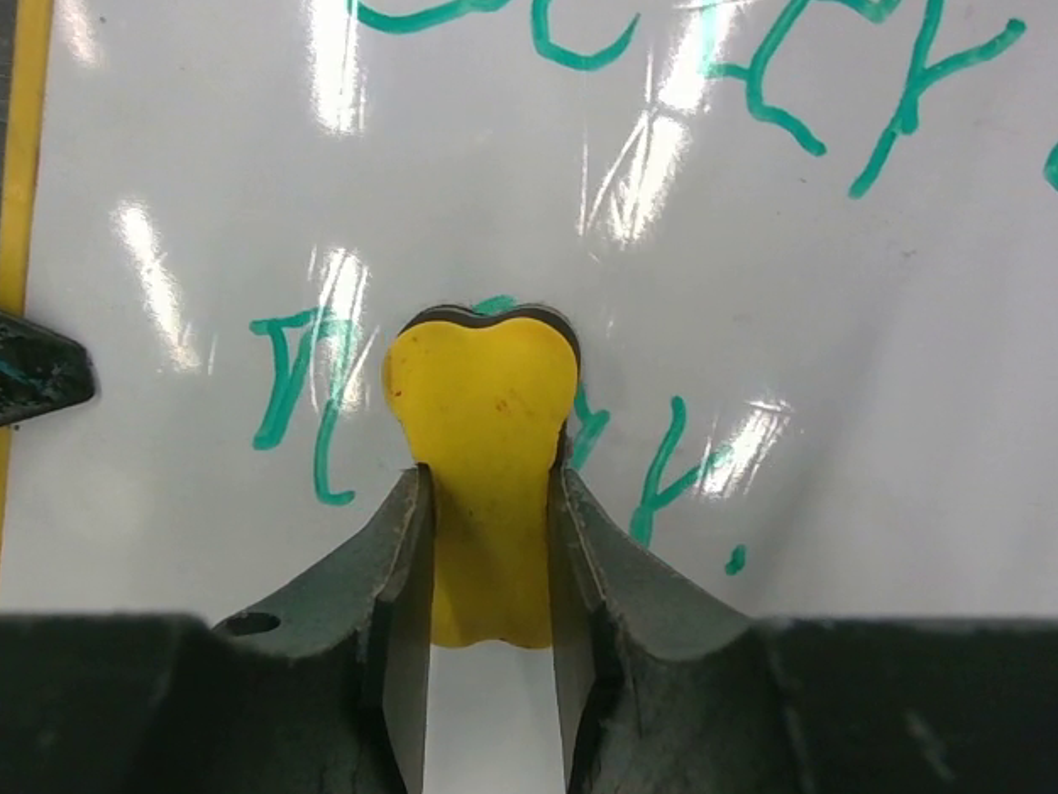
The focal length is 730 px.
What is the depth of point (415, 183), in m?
0.145
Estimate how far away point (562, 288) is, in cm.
15.2
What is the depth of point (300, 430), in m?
0.160
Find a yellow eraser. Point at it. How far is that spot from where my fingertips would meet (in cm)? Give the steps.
Where the fingertips would meet: pixel (494, 484), depth: about 15.0 cm
Yellow eraser: pixel (483, 452), depth: about 14.5 cm
Forward = object depth - fingertip depth = 14.5 - 15.0 = -0.5 cm
Right of the fingertips: about -0.2 cm
Down from the fingertips: about -0.7 cm
Straight-line distance = sqrt(forward^2 + right^2 + down^2) = sqrt((-0.5)^2 + (-0.2)^2 + (-0.7)^2) = 0.9 cm
